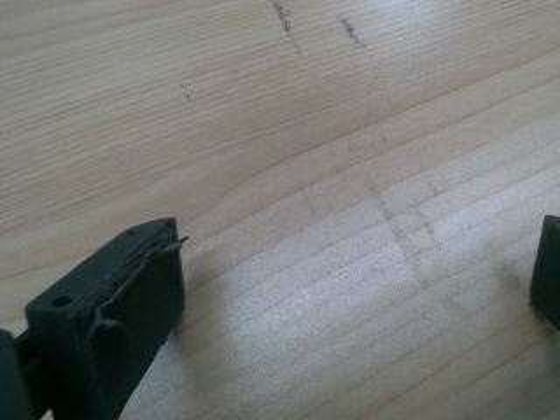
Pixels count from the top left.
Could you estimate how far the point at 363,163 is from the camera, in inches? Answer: 4.5 inches
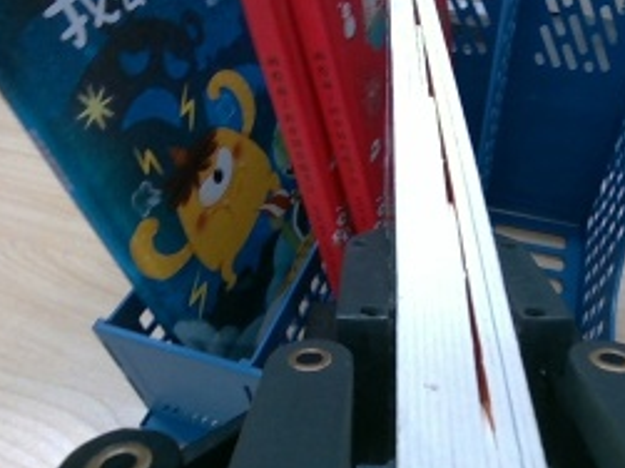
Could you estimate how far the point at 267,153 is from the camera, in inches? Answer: 13.5 inches
